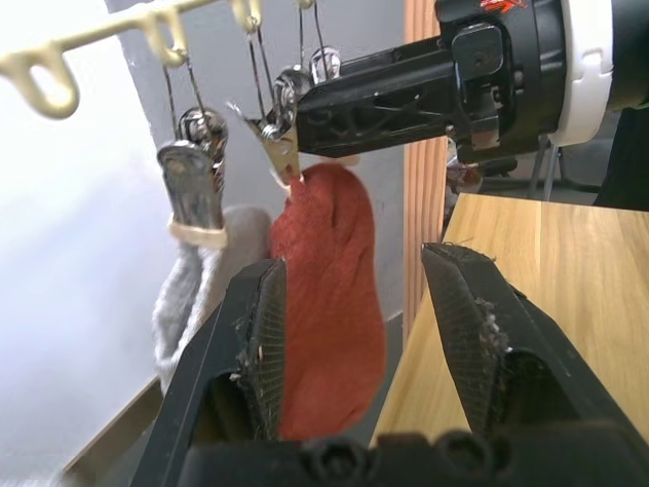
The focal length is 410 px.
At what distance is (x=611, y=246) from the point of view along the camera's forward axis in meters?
0.394

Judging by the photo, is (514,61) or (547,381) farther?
(514,61)

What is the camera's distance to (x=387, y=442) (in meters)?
0.055

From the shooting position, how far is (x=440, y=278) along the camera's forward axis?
94 millimetres

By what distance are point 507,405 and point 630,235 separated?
0.439 metres

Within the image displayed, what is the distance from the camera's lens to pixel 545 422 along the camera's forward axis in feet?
0.205

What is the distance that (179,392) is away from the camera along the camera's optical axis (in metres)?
0.063

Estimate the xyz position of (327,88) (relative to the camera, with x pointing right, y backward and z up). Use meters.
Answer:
(0.001, -0.134, 0.052)

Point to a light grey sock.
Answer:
(192, 293)

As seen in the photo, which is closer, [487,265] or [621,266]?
[487,265]

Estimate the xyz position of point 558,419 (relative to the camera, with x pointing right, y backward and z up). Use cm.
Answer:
(3.5, -6.0, -2.7)

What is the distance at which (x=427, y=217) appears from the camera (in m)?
0.433

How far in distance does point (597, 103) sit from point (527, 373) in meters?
0.098

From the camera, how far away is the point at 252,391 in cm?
6.5

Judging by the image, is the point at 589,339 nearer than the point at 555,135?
No

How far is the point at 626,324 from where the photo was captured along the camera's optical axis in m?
0.313

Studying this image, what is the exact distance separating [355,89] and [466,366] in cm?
9.2
